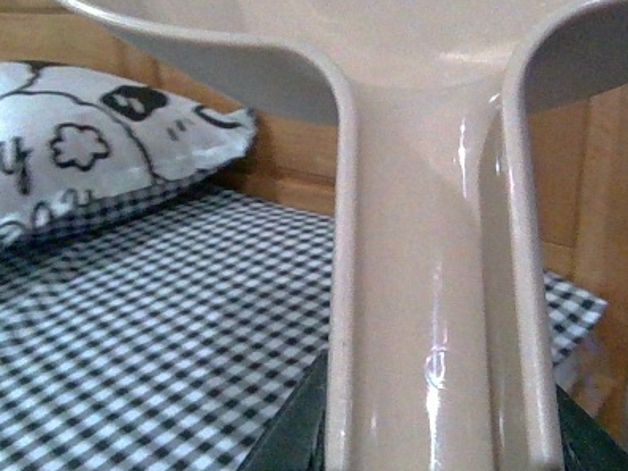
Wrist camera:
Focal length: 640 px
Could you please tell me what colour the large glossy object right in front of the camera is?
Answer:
The large glossy object is a pale pinkish beige.
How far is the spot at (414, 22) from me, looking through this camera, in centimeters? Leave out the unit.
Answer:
17.9
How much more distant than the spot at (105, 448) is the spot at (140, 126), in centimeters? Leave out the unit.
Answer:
35.9
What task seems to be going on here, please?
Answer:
The gripper seems to be holding or handling a glossy object near a bed, though the exact task isn't clear.
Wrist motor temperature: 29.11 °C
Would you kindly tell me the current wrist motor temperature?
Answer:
The wrist motor temperature is 29.11 °C.
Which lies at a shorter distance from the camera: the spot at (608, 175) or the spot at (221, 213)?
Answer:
spot at (608, 175)
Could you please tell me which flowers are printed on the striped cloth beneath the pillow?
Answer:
The cloth beneath the pillow isn't striped with flowers; it has a dark and white checked pattern.
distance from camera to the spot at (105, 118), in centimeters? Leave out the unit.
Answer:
79.9
